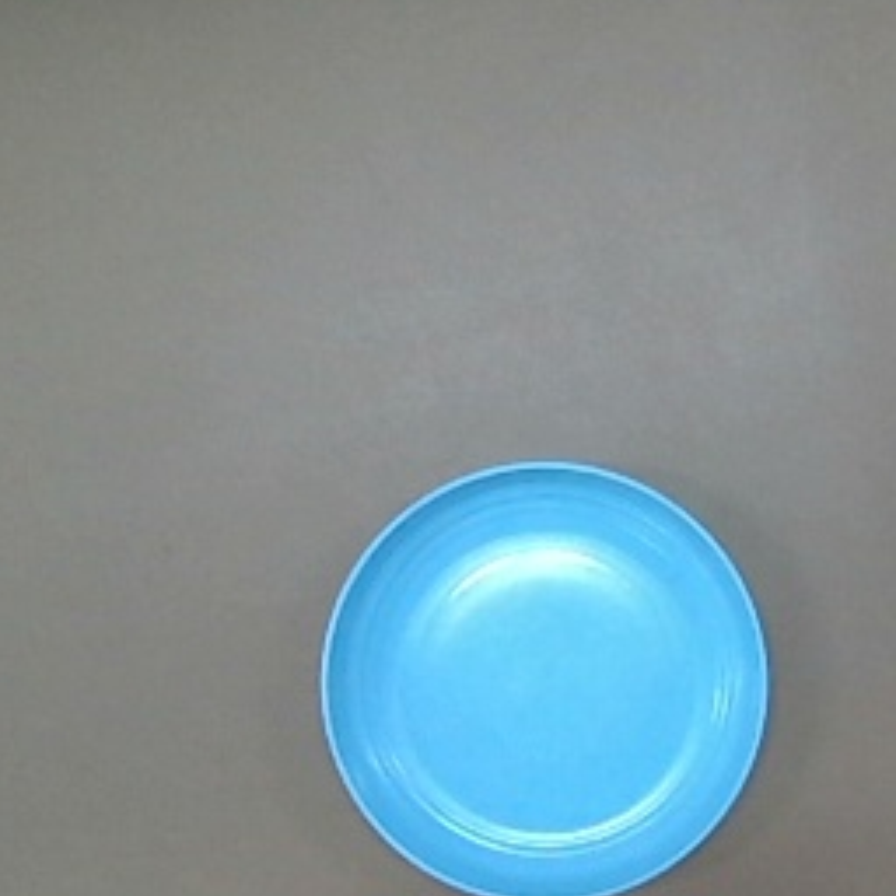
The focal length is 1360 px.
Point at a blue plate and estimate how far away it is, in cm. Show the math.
Position in the image: (547, 670)
Edges: (323, 684), (764, 684)
Apparent size = 764 − 323 = 441 px
Real size ≈ 19.7 cm
Distance from the camera = focal length × real size ÷ apparent size = 1360 × 19.7 ÷ 441 = 60.8 cm
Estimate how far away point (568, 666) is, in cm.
61.9
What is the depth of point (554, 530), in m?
0.614
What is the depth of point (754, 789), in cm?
63.3
